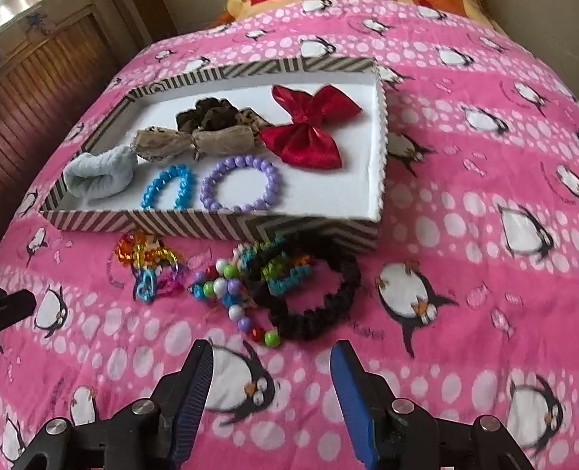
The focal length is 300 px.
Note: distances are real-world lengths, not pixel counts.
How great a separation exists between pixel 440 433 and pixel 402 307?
0.355 feet

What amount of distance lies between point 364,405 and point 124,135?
40.5 cm

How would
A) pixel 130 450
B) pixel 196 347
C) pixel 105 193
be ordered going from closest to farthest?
pixel 130 450
pixel 196 347
pixel 105 193

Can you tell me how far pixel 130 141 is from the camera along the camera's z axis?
0.332m

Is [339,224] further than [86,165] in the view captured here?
No

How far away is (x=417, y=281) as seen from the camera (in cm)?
17.7

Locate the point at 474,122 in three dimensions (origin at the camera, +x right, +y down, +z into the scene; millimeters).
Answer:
(191, -121, 257)

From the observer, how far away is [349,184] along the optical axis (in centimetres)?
22.8

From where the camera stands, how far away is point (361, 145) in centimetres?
25.1

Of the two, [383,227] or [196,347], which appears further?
[383,227]

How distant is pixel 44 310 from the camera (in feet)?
0.696

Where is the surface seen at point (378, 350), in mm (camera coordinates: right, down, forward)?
(51, 63, 157)

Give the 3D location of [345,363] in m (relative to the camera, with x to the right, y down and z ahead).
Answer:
(0.020, 0.044, 0.097)

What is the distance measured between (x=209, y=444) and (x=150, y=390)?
5.3cm

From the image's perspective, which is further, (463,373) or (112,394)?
(112,394)

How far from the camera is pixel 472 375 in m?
0.137

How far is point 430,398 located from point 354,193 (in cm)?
14.9

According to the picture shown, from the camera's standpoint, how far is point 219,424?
0.474ft

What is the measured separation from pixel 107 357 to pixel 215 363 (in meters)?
0.088

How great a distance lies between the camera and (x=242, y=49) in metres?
0.411

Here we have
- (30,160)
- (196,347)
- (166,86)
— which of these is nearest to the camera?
(196,347)

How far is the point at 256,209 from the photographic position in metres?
0.222

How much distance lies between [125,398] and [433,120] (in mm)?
353
